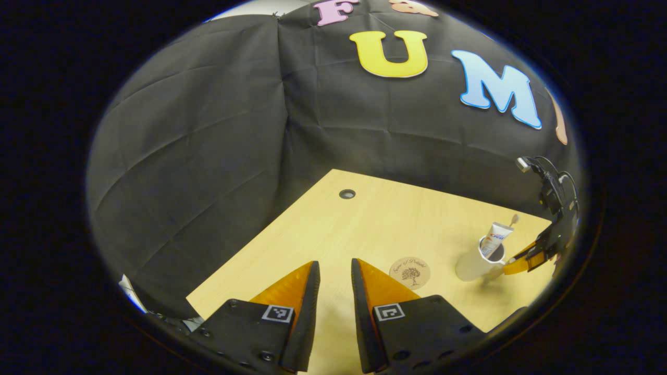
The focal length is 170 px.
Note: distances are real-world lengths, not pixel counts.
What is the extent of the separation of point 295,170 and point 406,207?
85.7 cm

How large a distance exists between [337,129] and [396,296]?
0.847m

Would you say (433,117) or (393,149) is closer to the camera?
(433,117)

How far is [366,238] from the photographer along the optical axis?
1.213ft

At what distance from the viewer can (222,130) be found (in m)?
0.652

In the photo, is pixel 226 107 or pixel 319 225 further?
pixel 226 107

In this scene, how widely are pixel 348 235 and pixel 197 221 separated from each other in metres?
0.785

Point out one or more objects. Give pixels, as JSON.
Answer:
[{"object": "cup", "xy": [471, 265]}]

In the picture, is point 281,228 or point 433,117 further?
point 433,117

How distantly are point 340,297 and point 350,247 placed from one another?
133 millimetres

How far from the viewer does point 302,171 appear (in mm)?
1097

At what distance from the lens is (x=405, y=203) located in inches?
18.71

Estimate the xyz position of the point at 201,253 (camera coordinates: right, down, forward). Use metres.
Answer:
(-0.750, 0.413, 0.644)

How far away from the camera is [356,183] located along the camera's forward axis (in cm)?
59.6

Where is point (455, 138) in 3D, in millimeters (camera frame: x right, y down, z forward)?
(517, -247, 527)

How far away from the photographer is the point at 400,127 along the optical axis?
645 mm

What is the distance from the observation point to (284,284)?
99mm

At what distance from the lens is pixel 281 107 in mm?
881
